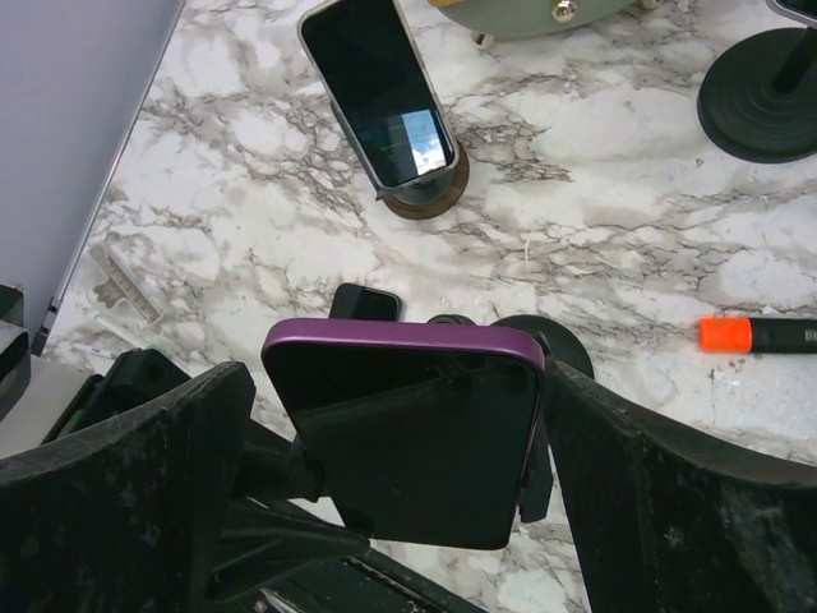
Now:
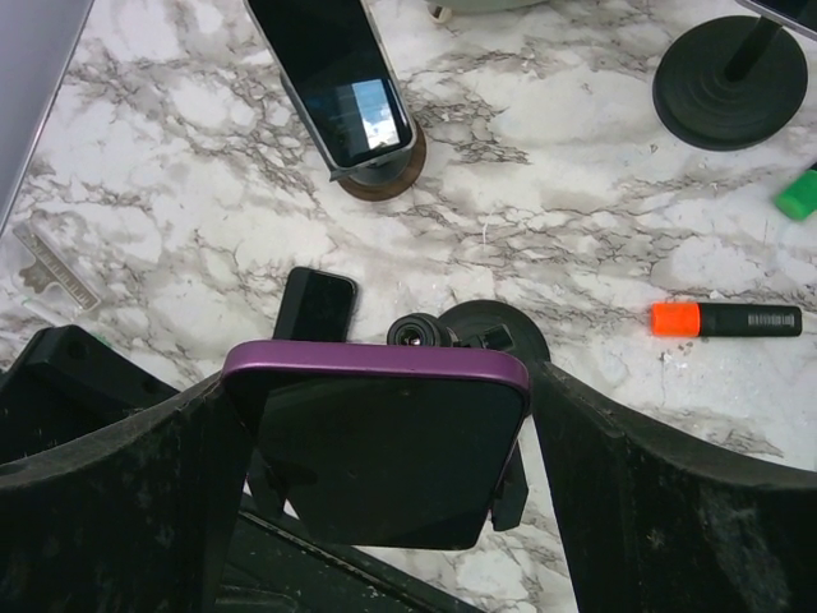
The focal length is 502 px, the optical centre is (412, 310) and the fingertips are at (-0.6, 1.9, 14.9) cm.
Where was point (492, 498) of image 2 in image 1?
[518, 488]
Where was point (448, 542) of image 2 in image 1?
[480, 538]
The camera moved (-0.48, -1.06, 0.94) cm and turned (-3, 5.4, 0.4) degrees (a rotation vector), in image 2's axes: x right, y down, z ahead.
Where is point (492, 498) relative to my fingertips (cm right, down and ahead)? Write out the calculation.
Same point in image 1: (518, 488)
Lens distortion: small
With the camera's turn undone = (518, 488) rotated by (3, -5.4, -0.4) degrees = (469, 456)
Shift in y = 456 - 498 = -42 px
Pixels from centre = 456 - 310 = 146 px
Depth = (focal length × move down - pixels from centre × move ahead) / shift = (502 × (-1.06) - 146 × 0.94) / (-42) = (-532.12 - 137.24) / (-42) = -669.36 / (-42) = 15.9 cm
Right of the camera = (x - centre x) × depth / focal length = (492 - 412) × 15.9 / 502 = 2.5 cm
Down from the camera = (y - centre y) × depth / focal length = (498 - 310) × 15.9 / 502 = 6.0 cm
From the fingertips = (right, down, depth) - fingertips = (2.5, 6.0, 15.9) - (-0.6, 1.9, 14.9) = (3.1, 4.1, 1.0) cm
Between the fingers? no
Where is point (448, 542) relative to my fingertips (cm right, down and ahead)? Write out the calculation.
Same point in image 1: (480, 538)
Lens distortion: small
With the camera's turn undone = (480, 538) rotated by (3, -5.4, -0.4) degrees = (433, 505)
Shift in y = 505 - 542 = -37 px
Pixels from centre = 505 - 310 = 195 px
Depth = (focal length × move down - pixels from centre × move ahead) / shift = (502 × (-1.06) - 195 × 0.94) / (-37) = (-532.12 - 183.3) / (-37) = -715.42 / (-37) = 19.3 cm
Right of the camera = (x - centre x) × depth / focal length = (448 - 412) × 19.3 / 502 = 1.4 cm
Down from the camera = (y - centre y) × depth / focal length = (542 - 310) × 19.3 / 502 = 8.9 cm
From the fingertips = (right, down, depth) - fingertips = (1.4, 8.9, 19.3) - (-0.6, 1.9, 14.9) = (2.0, 7.0, 4.4) cm
Between the fingers? no
